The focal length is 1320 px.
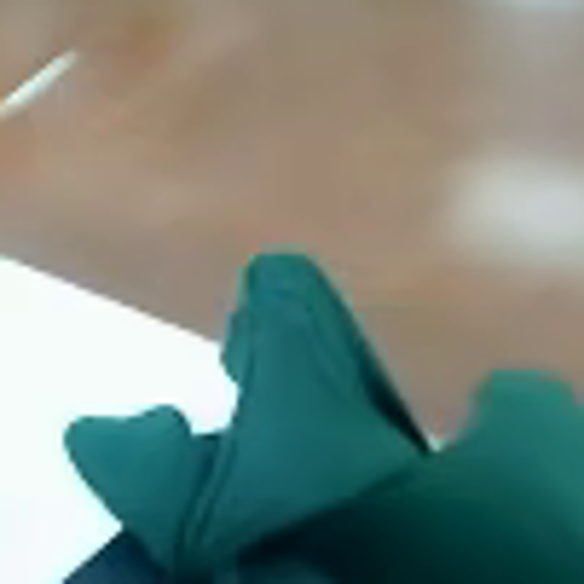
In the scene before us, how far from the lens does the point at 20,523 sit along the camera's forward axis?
826 millimetres

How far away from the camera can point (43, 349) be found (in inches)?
36.71

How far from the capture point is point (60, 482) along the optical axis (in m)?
0.847

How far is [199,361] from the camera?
90.6 centimetres

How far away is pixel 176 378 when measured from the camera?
0.898 meters

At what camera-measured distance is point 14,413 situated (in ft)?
2.932

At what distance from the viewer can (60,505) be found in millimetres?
833
